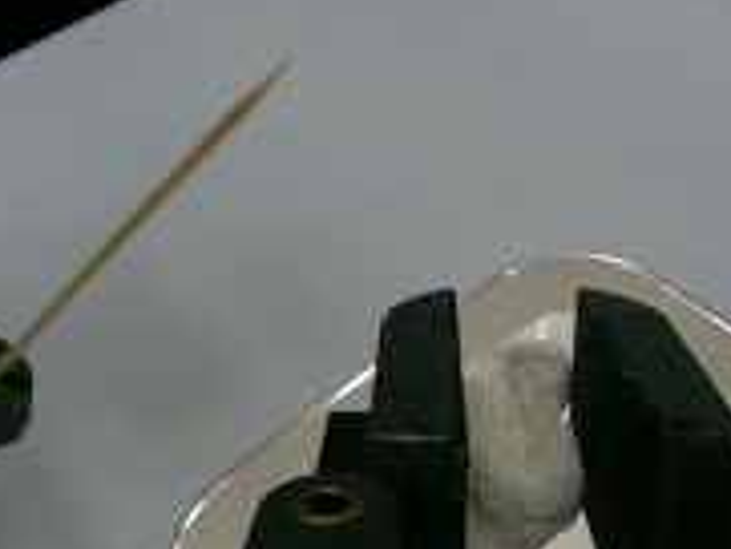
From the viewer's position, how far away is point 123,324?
1.010 feet

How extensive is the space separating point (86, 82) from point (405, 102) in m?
0.174

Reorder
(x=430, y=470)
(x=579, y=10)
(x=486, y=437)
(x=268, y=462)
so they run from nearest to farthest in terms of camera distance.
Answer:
1. (x=430, y=470)
2. (x=486, y=437)
3. (x=268, y=462)
4. (x=579, y=10)

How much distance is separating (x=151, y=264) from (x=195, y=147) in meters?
0.067

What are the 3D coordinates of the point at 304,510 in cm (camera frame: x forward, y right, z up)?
(7.0, -0.5, -1.9)

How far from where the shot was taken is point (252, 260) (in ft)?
1.027

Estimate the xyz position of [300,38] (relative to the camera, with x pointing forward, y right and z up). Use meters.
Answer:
(0.418, -0.029, 0.110)

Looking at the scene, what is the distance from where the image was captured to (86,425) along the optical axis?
279 mm

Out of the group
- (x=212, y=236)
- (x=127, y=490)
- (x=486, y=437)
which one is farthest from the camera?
(x=212, y=236)

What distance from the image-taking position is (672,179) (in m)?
0.284

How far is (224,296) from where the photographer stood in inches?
11.94

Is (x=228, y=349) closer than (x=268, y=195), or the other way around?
(x=228, y=349)

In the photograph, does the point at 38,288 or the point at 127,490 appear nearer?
the point at 127,490

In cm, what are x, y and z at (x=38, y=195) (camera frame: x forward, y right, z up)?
(37.9, -13.5, 3.2)

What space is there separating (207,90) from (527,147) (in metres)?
0.161

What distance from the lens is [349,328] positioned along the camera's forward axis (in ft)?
0.909

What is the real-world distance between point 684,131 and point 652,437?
24.8cm

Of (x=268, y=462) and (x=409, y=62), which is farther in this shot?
(x=409, y=62)

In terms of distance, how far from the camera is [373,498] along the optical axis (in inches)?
2.78

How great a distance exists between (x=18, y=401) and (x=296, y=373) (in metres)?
0.085

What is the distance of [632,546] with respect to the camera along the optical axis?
3.10 inches

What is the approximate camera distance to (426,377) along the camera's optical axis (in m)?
0.087
